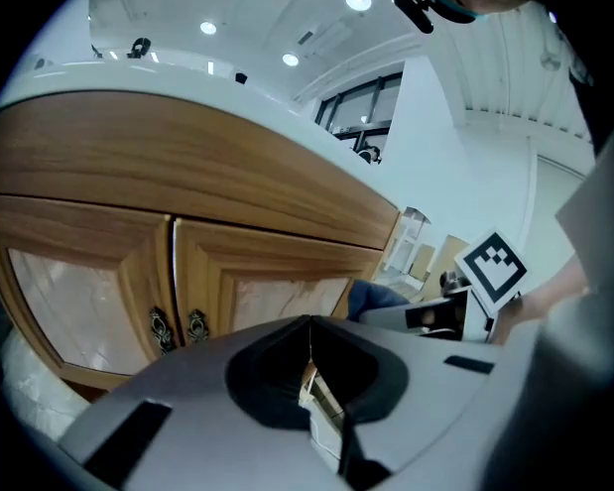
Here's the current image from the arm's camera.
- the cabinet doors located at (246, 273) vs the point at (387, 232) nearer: cabinet doors located at (246, 273)
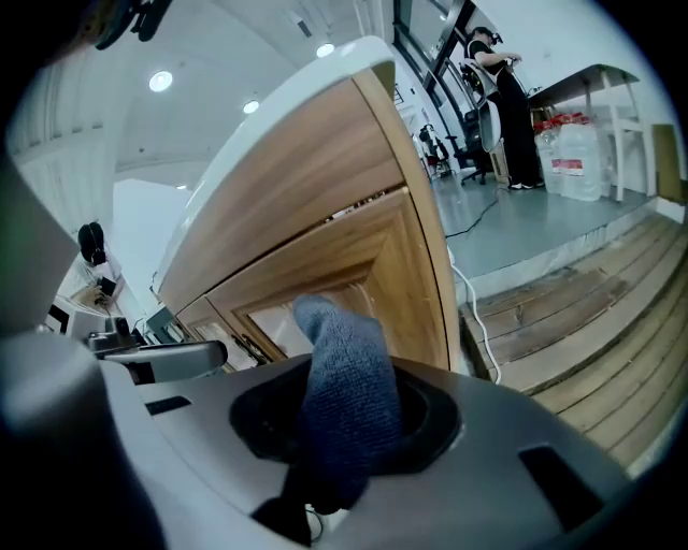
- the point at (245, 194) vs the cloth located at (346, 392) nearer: cloth located at (346, 392)
